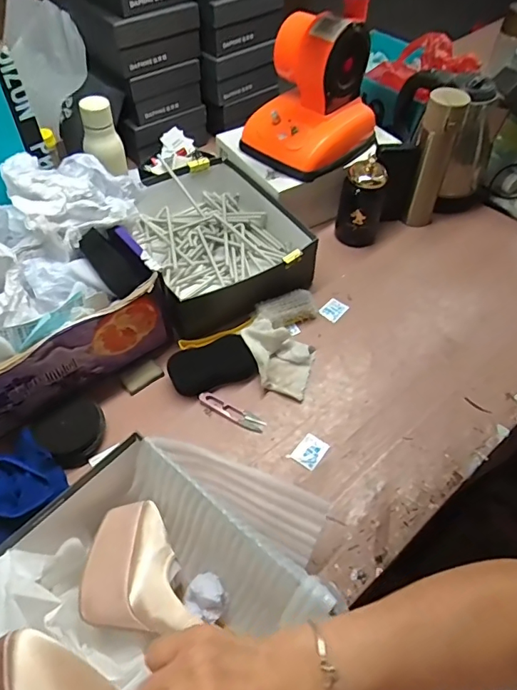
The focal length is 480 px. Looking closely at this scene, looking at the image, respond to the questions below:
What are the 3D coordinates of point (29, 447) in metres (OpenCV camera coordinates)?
(-0.289, 0.129, 0.608)

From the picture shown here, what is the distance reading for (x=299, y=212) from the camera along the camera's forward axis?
0.921 m

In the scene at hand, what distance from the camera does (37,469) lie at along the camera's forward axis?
23.37 inches

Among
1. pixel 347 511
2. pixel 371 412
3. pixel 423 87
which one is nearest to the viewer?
pixel 347 511

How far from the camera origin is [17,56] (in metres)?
1.014

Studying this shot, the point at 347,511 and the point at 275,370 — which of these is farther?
the point at 275,370

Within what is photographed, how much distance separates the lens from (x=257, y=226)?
0.890 metres

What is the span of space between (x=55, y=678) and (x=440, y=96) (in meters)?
0.868

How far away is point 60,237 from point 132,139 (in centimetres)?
45.3

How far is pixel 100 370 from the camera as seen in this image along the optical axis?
2.295 ft

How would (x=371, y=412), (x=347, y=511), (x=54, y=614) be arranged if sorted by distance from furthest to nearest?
1. (x=371, y=412)
2. (x=347, y=511)
3. (x=54, y=614)

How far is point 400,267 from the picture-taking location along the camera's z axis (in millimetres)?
866

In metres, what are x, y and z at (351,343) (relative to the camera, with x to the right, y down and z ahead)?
(0.148, -0.002, 0.761)

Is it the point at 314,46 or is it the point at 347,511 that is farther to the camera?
the point at 314,46

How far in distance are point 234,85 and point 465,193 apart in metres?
0.529

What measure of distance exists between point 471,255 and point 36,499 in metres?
0.791

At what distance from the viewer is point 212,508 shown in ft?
1.617

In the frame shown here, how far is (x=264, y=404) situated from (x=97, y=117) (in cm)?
53.0

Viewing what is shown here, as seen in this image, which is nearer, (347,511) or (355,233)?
(347,511)

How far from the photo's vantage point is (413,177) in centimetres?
87.3

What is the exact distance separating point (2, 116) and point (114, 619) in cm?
64.5

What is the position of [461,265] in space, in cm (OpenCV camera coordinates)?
(36.2, -14.2, 85.7)

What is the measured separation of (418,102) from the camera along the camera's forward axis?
93.4cm
